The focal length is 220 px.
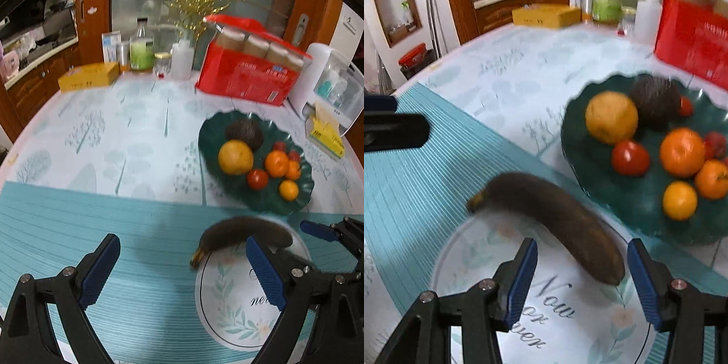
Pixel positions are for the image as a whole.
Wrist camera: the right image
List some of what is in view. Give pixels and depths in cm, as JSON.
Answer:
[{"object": "tomato", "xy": [630, 157], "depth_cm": 18.0}, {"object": "round printed motif", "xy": [543, 324], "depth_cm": 14.3}, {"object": "banana", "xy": [547, 216], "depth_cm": 16.5}]

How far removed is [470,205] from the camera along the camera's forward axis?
199 millimetres

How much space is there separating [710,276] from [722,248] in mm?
32

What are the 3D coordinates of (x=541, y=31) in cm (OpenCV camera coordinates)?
(-2.8, -38.2, 44.8)

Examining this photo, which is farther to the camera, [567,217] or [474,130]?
[474,130]

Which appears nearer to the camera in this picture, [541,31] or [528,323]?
[528,323]

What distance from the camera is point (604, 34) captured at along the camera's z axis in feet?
1.360

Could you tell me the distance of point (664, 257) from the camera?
15.5 centimetres

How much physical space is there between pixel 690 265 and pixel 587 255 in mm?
98

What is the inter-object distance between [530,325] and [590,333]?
1.87 inches

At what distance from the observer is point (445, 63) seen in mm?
422

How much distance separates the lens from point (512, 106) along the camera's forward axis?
0.281 meters

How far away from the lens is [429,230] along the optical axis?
199 mm

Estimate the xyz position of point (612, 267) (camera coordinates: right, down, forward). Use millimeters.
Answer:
(46, 61, 138)

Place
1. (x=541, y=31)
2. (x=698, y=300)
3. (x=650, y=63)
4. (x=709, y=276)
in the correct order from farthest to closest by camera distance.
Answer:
(x=541, y=31), (x=650, y=63), (x=709, y=276), (x=698, y=300)

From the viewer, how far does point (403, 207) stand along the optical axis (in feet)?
0.720

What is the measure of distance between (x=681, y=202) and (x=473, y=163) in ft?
0.705

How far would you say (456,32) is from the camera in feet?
3.530
